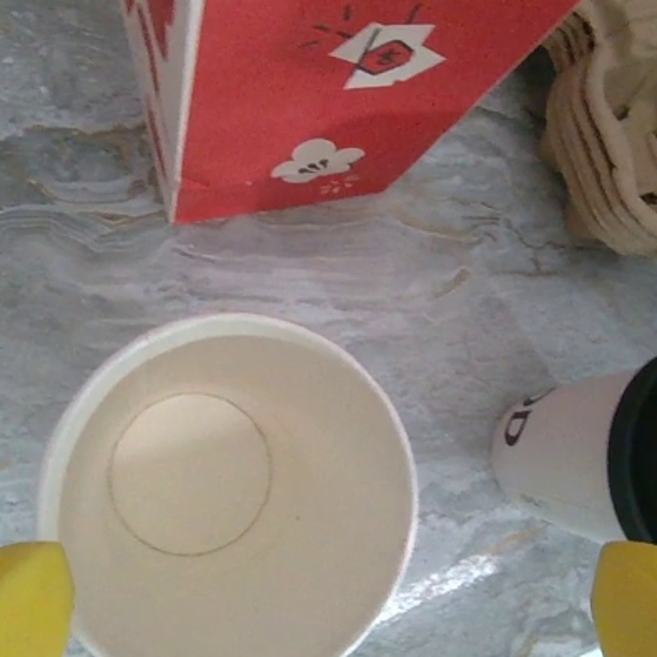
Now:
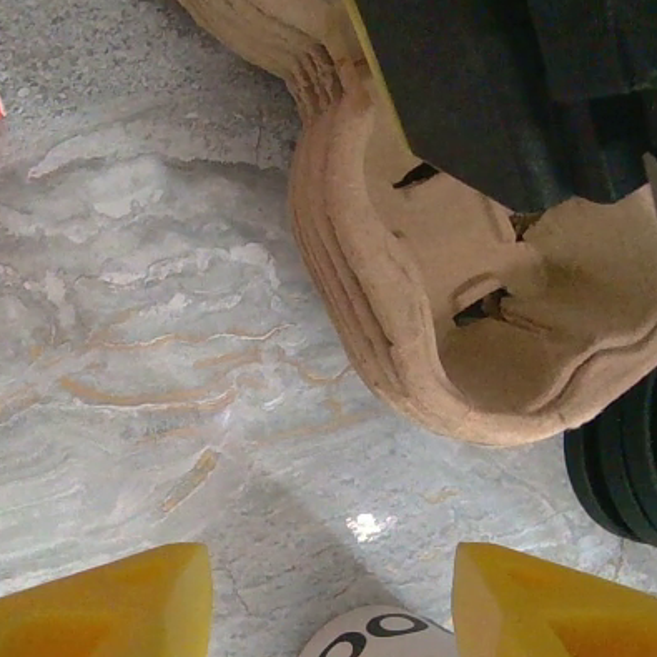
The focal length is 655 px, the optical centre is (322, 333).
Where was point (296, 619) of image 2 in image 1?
[504, 391]
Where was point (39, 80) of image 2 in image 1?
hidden
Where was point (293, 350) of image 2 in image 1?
[516, 223]
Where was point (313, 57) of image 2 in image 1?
[577, 30]
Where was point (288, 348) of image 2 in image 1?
[514, 221]
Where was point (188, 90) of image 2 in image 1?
hidden
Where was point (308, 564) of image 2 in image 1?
[514, 357]
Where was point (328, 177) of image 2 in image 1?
[579, 88]
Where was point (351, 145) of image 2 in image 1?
[594, 72]
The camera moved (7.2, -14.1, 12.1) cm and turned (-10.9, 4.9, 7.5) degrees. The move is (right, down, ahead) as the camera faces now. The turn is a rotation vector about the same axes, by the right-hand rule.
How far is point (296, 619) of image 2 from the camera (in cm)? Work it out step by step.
In image 1: (504, 391)
Lens distortion: small
Corrected for the turn = (504, 391) rotated by (10.9, -4.9, -7.5) degrees = (443, 246)
Disparity in y = 246 - 619 = -373 px
Pixels from centre = 246 - 333 = -87 px
Depth = (focal length * move down - pixels from centre * move ahead) / disparity = (655 * (-14.1) - (-87) * 12.1) / (-373) = (-9235.5 - (-1052.7)) / (-373) = -8182.8 / (-373) = 21.9 cm
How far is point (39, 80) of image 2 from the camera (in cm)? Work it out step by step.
In image 1: hidden, so can't triangulate
Estimated depth ~ 18.9 cm
